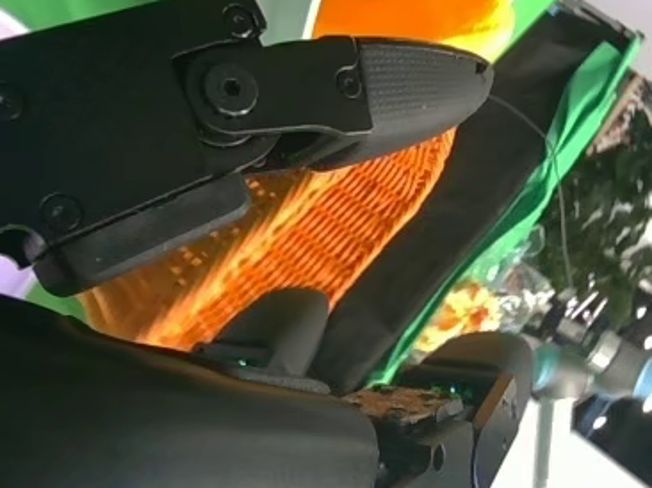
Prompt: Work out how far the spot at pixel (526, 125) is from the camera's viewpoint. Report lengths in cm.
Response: 112.1 centimeters

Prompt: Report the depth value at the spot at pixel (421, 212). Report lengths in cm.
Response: 107.5 centimeters

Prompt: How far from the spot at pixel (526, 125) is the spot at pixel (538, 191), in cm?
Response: 11.2 centimeters

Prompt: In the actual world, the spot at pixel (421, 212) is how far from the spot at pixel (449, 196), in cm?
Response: 5.4 centimeters

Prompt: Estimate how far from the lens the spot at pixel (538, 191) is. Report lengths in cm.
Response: 113.6 centimeters

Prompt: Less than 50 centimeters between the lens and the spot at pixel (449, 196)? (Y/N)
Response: N

